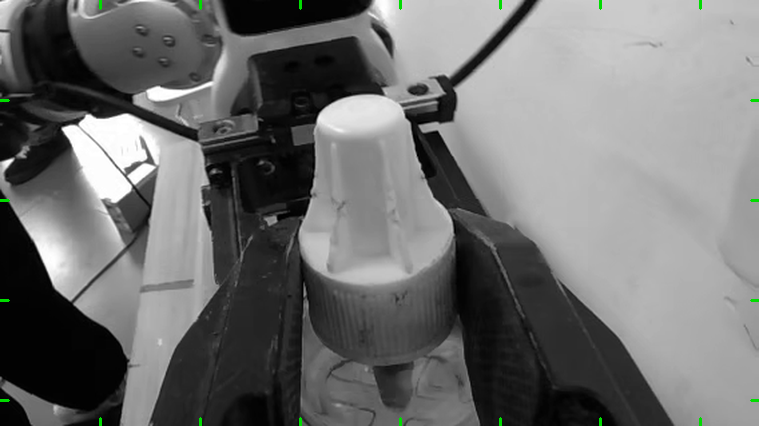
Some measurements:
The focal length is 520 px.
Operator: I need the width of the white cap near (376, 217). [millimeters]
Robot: 26 millimetres
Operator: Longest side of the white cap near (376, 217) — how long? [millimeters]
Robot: 46 millimetres
